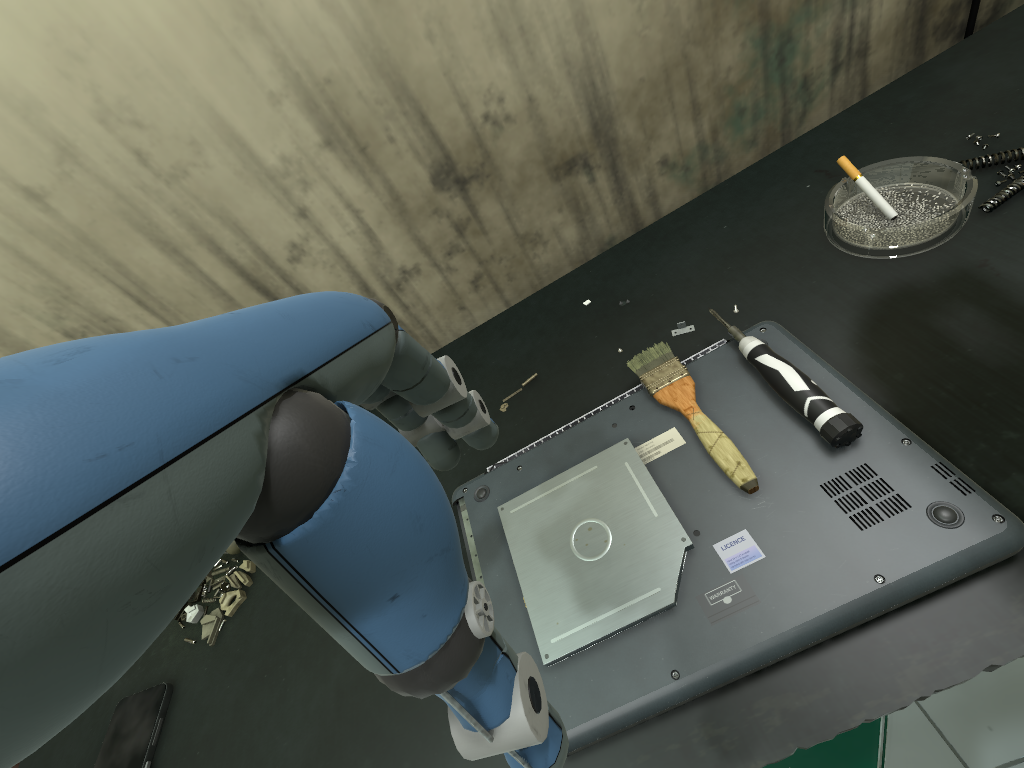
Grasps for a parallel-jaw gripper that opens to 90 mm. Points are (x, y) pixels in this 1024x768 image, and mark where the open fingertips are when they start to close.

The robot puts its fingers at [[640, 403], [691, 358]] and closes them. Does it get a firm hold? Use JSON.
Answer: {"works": true}

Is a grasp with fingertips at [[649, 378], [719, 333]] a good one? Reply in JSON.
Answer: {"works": false, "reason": "finger_hits_object"}

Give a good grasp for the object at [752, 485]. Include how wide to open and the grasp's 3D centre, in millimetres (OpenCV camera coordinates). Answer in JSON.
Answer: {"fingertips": [[640, 407], [707, 378]], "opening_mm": 61, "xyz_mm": [141, 8, 404]}

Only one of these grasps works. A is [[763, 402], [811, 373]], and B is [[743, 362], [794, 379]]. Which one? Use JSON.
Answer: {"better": "A", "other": "too_narrow"}

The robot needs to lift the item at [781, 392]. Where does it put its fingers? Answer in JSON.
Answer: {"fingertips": [[745, 383], [791, 358]]}

